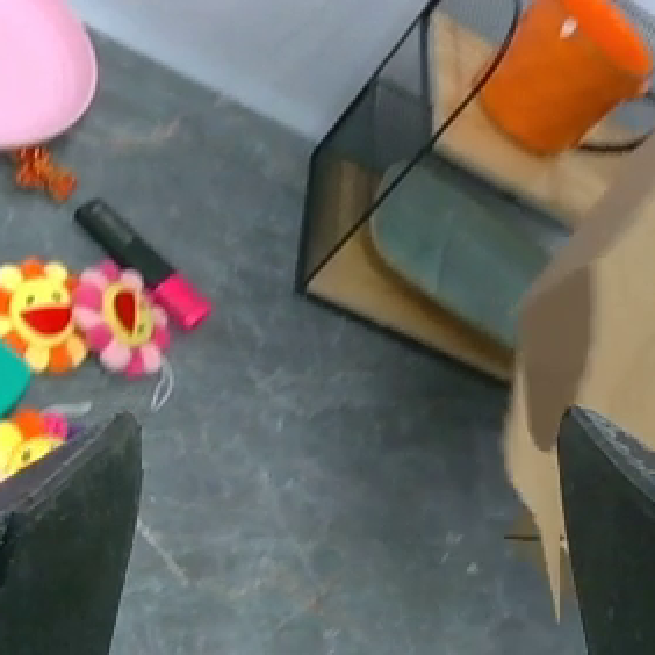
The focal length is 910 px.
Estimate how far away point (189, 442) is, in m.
0.541
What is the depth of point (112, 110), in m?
0.659
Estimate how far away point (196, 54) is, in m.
0.735
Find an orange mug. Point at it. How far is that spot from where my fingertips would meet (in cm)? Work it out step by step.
Where the fingertips would meet: at (349, 437), depth ≈ 14.9 cm
Orange mug: at (565, 66), depth ≈ 56.5 cm
Forward = object depth - fingertip depth = 56.5 - 14.9 = 41.6 cm
Right of the fingertips ≈ 13.0 cm
Down from the fingertips ≈ -17.8 cm
Distance = sqrt(forward^2 + right^2 + down^2) = sqrt(41.6^2 + 13.0^2 + (-17.8)^2) = 47.1 cm
